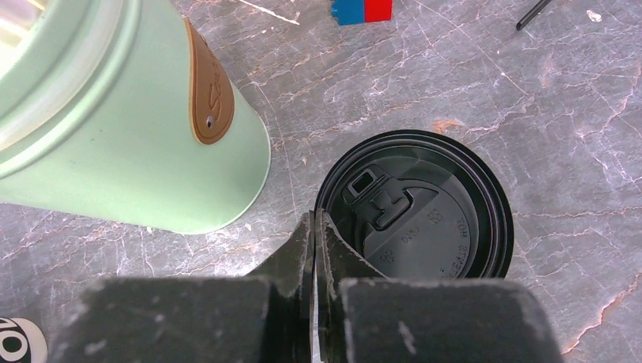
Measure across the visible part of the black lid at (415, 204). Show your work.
Physical size: about 9.1 cm
Opposite edges: (316, 204), (508, 204)
Size in pixels = 508 - 316 = 192 px
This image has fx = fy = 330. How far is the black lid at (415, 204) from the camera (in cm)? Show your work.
Distance from the camera = focal length * physical size / size in pixels = 330 * 9.1 / 192 = 15.6 cm
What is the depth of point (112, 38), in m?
0.089
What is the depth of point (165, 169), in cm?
13.2
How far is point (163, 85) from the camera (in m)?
0.113
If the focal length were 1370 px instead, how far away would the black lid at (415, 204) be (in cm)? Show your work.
Distance from the camera = focal length * physical size / size in pixels = 1370 * 9.1 / 192 = 64.9 cm
